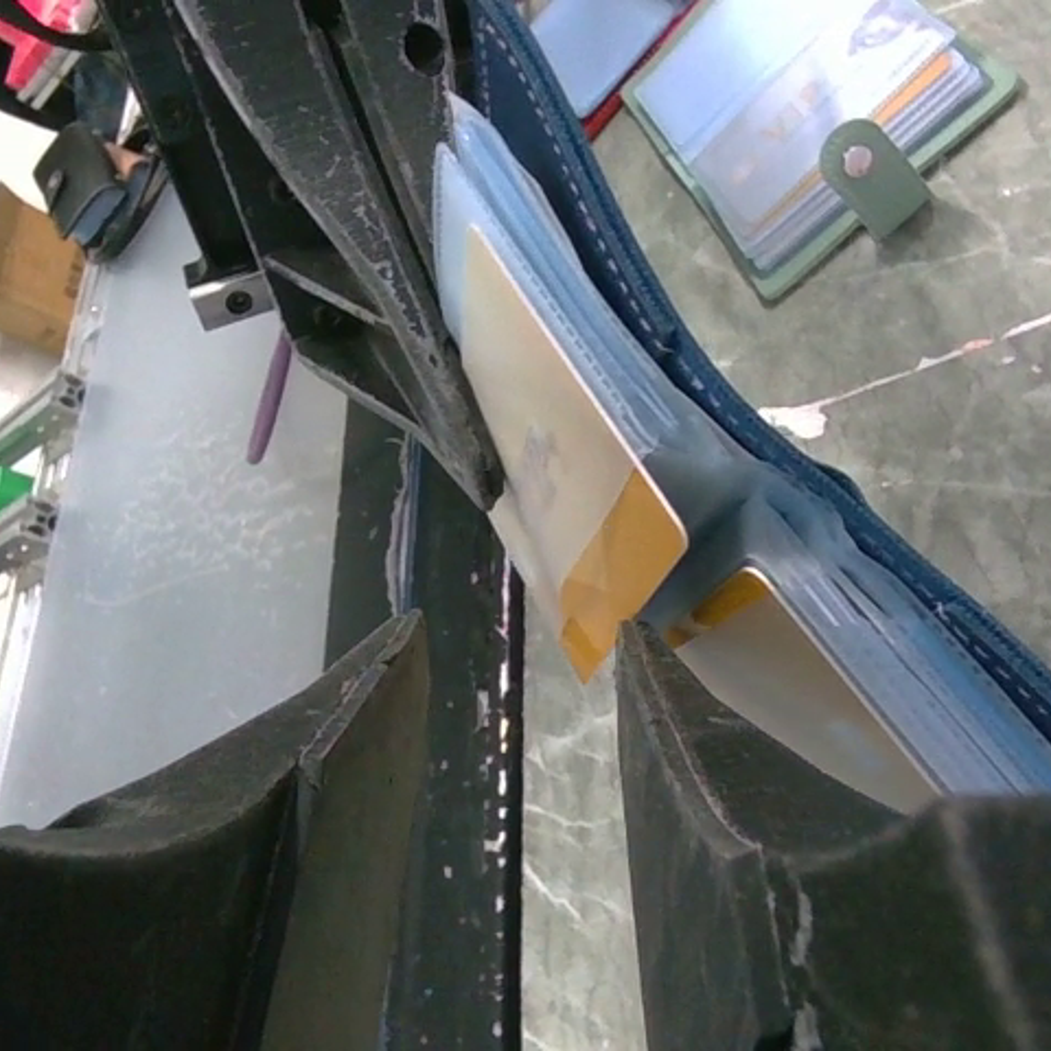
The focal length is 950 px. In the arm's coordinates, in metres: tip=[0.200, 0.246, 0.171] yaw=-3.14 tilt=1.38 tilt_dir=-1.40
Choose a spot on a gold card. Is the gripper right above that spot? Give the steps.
Gold card: at (585, 520)
Spot straight below the gripper: (921, 782)
Error right in the image ≈ 0.019 m, after correcting for the viewing angle (in raw pixels, the point is left of the landing spot)
Error up in the image ≈ 0.013 m
Image right, in the arm's axes = (cos(yaw), sin(yaw)) = (cos(-3.14), sin(-3.14)) = (-1.000, -0.002)
Image up, in the arm's axes = (-sin(yaw), cos(yaw)) = (0.002, -1.000)
Move = error right * image right + error up * image up = 0.019 * (-1.000, -0.002) + 0.013 * (0.002, -1.000) = (-0.019, -0.013) m
Goal = tip + move = (0.200, 0.246) + (-0.019, -0.013) = (0.181, 0.233) m
Distance to move = sqrt((-0.019)^2 + (-0.013)^2) = 0.023 m
Lined up (within 0.02 m)? 0.023 >= 0.02, so no
